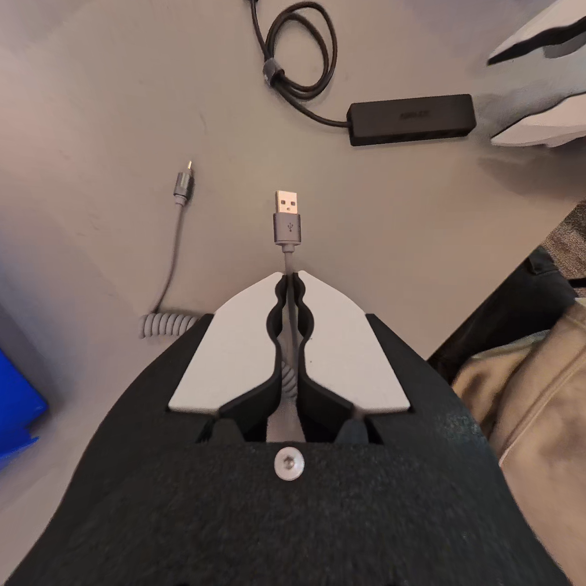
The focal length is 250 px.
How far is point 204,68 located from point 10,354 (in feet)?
0.916

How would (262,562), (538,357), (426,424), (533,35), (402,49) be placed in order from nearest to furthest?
(262,562), (426,424), (533,35), (402,49), (538,357)

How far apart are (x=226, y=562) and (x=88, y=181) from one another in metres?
0.261

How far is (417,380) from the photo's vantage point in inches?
2.76

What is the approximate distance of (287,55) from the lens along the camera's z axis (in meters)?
0.216

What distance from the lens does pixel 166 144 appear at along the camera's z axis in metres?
0.206

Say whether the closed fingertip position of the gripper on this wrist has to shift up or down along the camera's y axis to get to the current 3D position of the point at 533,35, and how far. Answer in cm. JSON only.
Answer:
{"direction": "up", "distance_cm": 17.4}

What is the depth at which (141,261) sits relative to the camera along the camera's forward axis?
0.199 metres

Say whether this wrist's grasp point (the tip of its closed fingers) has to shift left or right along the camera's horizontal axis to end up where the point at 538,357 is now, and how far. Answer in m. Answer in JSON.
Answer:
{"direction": "right", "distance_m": 0.302}

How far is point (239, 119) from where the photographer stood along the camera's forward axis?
0.691 feet

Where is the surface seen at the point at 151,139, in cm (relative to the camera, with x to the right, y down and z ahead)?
(-11.8, -12.8, 20.5)

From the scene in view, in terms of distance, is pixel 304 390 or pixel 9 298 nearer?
pixel 304 390

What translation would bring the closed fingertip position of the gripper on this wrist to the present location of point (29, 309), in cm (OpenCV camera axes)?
(-20.4, 2.3, 4.8)

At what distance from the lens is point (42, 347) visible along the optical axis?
0.190 metres

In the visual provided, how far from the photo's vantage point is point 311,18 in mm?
220

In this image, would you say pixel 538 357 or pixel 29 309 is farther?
pixel 538 357

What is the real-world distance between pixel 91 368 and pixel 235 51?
0.290m

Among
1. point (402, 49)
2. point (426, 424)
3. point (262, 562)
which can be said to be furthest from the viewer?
point (402, 49)

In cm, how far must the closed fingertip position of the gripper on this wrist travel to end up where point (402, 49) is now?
24.7

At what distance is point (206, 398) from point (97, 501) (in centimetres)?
2.6

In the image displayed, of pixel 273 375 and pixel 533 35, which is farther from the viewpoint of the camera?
pixel 533 35

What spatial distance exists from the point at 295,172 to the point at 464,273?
169mm

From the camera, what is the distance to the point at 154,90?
8.19 inches

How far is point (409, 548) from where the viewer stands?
0.128 feet

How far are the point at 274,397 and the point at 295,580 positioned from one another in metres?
0.040

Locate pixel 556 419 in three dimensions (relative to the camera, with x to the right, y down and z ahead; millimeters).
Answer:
(275, 132, 257)

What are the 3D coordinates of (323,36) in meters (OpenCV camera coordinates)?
(0.028, -0.228, 0.219)
